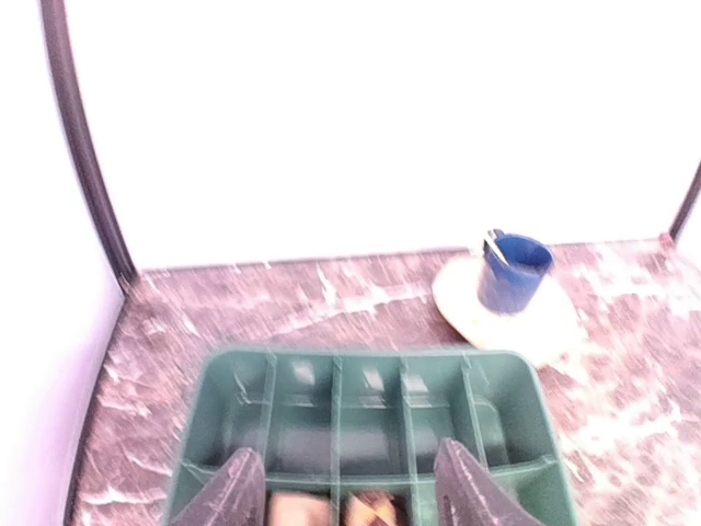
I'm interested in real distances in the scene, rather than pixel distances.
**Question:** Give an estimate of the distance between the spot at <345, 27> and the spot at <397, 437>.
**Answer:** About 18.1 inches.

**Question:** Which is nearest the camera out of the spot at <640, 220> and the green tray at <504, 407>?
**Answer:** I'd say the green tray at <504, 407>.

